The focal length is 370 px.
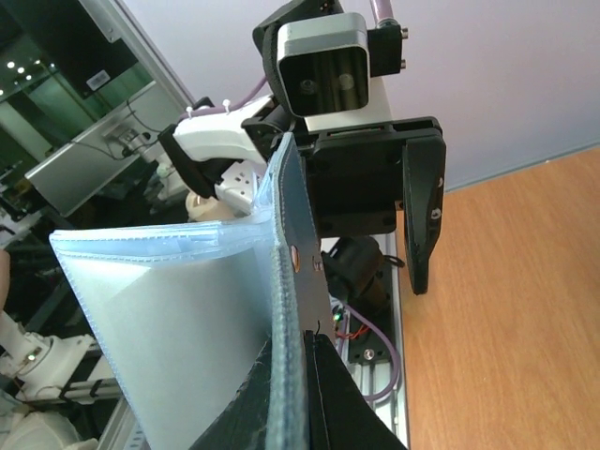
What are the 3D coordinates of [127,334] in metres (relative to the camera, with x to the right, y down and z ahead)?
(-0.049, 0.032, 0.105)

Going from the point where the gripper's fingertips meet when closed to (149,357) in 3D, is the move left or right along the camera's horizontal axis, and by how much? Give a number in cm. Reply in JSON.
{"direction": "left", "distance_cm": 4.4}

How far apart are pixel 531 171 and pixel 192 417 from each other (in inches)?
27.49

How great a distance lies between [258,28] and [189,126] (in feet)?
0.737

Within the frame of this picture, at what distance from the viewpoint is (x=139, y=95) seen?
0.842 meters

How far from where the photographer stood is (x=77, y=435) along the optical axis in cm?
81.1

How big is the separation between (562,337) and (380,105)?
39.8 centimetres

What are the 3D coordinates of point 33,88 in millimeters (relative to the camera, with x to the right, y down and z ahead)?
(-2689, -1362, 3712)

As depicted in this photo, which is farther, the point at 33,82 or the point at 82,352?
the point at 33,82

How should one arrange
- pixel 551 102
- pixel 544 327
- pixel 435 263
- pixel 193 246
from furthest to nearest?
pixel 551 102, pixel 435 263, pixel 544 327, pixel 193 246

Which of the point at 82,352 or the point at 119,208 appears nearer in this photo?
the point at 82,352

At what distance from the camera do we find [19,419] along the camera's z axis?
2.769 ft

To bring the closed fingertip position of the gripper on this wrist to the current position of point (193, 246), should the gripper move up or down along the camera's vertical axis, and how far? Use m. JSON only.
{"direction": "up", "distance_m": 0.028}

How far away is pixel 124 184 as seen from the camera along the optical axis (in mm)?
4776

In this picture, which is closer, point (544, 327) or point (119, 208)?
point (544, 327)

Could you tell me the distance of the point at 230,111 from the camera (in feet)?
1.371

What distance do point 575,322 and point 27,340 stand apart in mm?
1074

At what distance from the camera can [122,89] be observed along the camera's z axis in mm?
872

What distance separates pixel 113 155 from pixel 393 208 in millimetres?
819

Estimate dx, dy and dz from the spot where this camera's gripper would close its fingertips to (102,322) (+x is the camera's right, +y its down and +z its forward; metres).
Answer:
(-0.057, -0.005, 0.011)

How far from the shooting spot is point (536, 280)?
49.1 cm

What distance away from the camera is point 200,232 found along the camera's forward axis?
0.095m

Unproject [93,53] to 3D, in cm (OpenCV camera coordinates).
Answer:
(-41.6, -34.3, 74.4)

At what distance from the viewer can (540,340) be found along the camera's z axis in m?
0.437

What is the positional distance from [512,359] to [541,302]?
8.8 cm

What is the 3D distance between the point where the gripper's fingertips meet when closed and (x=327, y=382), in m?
0.030

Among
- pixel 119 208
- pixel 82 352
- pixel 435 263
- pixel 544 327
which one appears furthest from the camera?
pixel 119 208
